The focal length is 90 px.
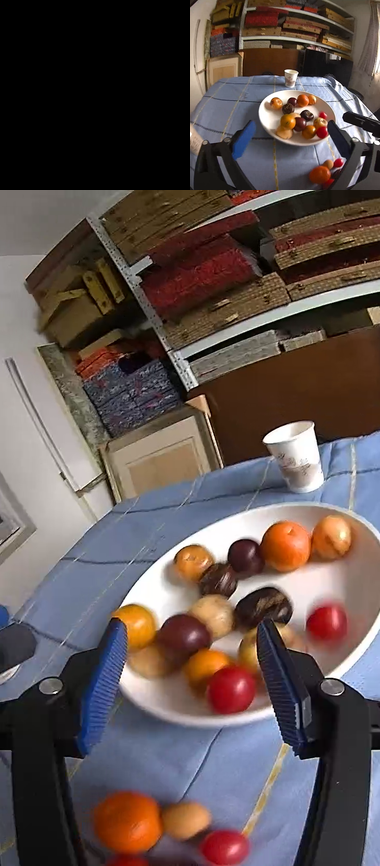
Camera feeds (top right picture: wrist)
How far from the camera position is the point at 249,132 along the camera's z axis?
94mm

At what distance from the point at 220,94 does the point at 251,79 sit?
213 mm

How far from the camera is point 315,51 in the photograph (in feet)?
3.577

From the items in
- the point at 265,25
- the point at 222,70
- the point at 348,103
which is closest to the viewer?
the point at 348,103

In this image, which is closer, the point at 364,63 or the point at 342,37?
the point at 364,63

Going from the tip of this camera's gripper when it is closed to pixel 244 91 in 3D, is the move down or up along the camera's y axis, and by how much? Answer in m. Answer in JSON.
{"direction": "up", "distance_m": 0.055}

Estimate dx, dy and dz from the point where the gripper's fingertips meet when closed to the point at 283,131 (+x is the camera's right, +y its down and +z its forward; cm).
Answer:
(-1.3, 5.1, 7.5)

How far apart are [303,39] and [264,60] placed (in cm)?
63.5

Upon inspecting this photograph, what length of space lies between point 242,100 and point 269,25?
41.15 inches

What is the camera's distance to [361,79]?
113.1 centimetres

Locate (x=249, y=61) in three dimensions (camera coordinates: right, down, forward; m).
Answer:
(-0.494, -0.468, 1.124)

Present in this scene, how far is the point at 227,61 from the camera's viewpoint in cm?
101.1

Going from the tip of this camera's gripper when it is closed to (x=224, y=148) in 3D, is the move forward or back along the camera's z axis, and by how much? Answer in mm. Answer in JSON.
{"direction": "back", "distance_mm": 76}

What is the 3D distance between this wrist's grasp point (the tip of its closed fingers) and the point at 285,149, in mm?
122

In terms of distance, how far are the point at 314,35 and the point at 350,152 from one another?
4.836ft

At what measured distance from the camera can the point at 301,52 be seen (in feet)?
3.836

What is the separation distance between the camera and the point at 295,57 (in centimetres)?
119.2

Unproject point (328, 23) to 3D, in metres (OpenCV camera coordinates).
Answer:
(0.698, -1.213, 1.021)

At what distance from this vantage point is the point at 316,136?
22.1 centimetres

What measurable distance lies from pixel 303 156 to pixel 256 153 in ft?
0.384

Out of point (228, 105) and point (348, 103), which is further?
point (348, 103)

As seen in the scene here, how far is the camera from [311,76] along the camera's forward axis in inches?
49.41

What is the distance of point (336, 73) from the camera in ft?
4.166

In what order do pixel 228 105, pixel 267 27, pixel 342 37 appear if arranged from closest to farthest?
pixel 228 105, pixel 267 27, pixel 342 37

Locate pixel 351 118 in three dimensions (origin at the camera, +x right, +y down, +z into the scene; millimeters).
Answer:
(114, 40, 121)

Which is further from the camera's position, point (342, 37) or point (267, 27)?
point (342, 37)

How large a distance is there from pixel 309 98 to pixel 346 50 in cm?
150.1
